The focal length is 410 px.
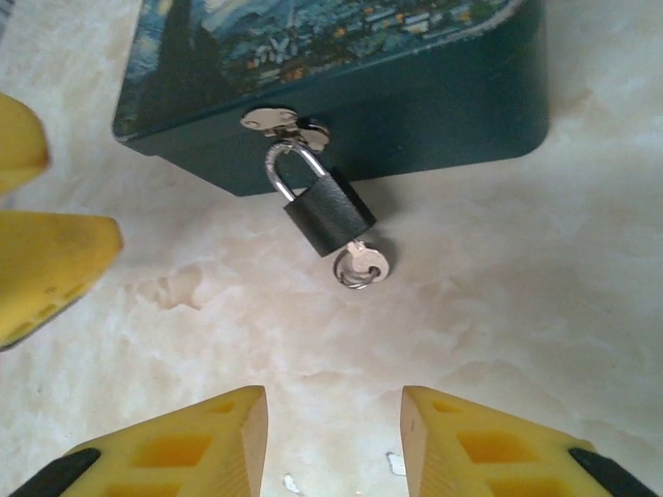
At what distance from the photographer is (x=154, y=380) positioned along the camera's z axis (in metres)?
0.23

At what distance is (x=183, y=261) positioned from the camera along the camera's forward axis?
249 millimetres

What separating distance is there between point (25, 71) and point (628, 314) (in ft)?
2.12

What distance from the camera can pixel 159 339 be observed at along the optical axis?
0.797 ft

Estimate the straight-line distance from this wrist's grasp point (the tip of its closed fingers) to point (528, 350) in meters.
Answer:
0.08

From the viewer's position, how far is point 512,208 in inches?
6.16

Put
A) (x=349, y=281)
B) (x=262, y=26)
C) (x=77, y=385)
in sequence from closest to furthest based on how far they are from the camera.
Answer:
(x=262, y=26), (x=349, y=281), (x=77, y=385)

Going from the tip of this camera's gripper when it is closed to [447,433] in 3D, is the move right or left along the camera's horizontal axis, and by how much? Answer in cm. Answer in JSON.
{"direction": "right", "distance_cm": 1.9}

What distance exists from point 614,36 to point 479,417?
0.16 meters

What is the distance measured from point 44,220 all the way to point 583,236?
8.06 inches

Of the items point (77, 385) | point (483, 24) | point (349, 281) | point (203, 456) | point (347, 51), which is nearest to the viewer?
point (203, 456)

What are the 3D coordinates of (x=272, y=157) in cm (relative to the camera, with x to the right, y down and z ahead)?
(-2.4, -3.8, 16.4)

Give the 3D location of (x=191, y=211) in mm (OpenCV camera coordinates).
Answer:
(-89, -26, 258)

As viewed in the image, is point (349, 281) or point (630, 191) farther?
point (349, 281)

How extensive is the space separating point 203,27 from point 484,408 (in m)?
0.17

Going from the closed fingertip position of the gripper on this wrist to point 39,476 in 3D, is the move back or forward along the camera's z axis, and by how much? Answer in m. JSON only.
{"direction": "back", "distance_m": 0.036}

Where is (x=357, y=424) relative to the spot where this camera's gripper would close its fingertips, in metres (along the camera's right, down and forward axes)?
(0.010, 0.035, 0.073)

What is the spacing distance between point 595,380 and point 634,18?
13.4 cm

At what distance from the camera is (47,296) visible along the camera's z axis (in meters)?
0.16

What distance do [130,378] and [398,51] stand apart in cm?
23.7

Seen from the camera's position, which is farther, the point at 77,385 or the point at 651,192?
the point at 77,385

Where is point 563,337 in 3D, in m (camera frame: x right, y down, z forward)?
(0.078, 0.029, 0.137)

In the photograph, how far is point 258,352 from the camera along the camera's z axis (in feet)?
0.66

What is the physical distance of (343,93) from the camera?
0.418 ft

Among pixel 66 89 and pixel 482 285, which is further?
pixel 66 89

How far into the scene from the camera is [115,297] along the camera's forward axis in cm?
27.7

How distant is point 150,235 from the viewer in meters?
0.27
